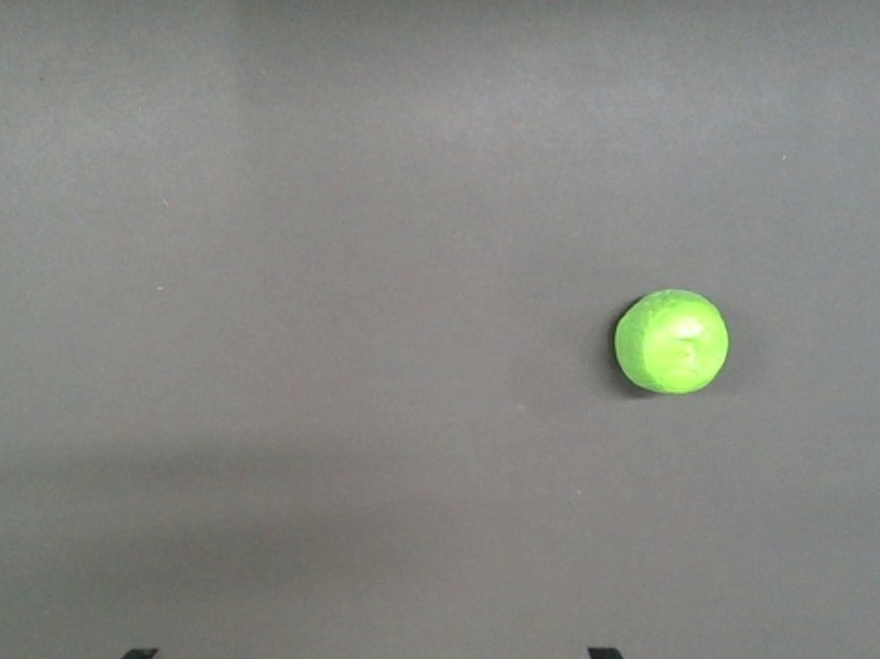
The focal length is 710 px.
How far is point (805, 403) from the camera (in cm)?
55.1
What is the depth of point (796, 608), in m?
0.60
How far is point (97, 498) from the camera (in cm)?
57.9
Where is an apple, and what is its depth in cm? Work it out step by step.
Location: (672, 341)
Edges: (613, 342), (729, 342)
Size in the image = 729 - 613 = 116 px
Physical size ~ 7.7 cm
Distance = focal length * physical size / size in the image = 710 * 7.7 / 116 = 47.1 cm
